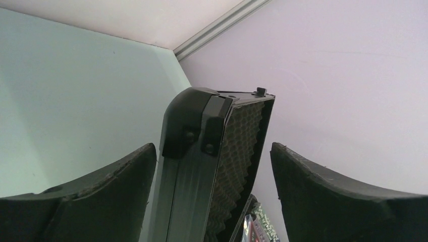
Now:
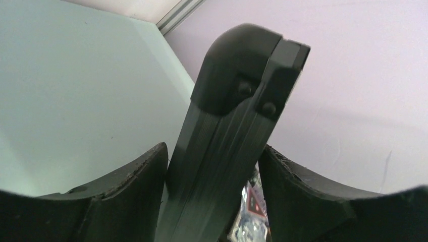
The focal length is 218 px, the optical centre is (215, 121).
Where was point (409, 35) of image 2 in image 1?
[409, 86]
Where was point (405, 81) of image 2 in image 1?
[404, 129]
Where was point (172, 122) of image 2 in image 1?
hidden
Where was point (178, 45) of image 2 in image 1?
[191, 71]
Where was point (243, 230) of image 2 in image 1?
out of view
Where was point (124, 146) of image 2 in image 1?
hidden
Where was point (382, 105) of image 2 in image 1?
[381, 148]
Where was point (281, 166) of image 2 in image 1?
on the gripper
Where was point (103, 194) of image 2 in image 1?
on the gripper
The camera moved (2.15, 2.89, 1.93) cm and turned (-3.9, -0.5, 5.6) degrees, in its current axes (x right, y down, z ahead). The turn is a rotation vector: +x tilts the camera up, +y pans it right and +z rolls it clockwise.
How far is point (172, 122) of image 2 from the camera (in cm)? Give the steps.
Match in image 1: hidden, so can't triangulate
Depth ≈ 38.4 cm
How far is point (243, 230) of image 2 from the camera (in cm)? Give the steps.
Match in image 1: out of view, so can't triangulate
Depth ≈ 28.1 cm
